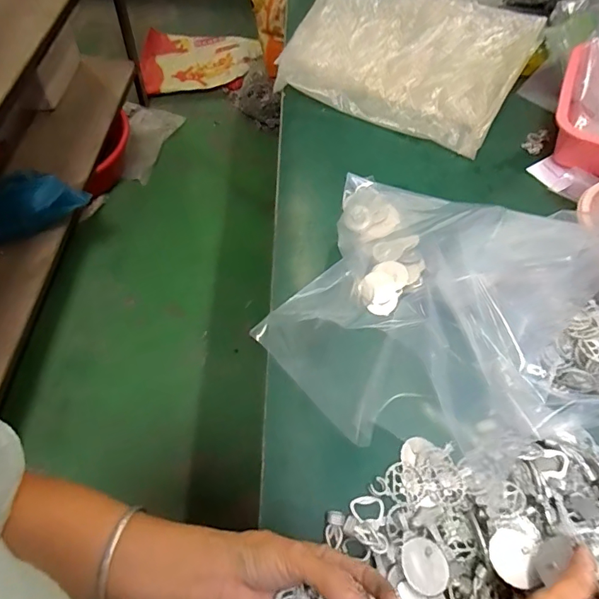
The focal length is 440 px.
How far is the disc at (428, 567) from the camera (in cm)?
34.7
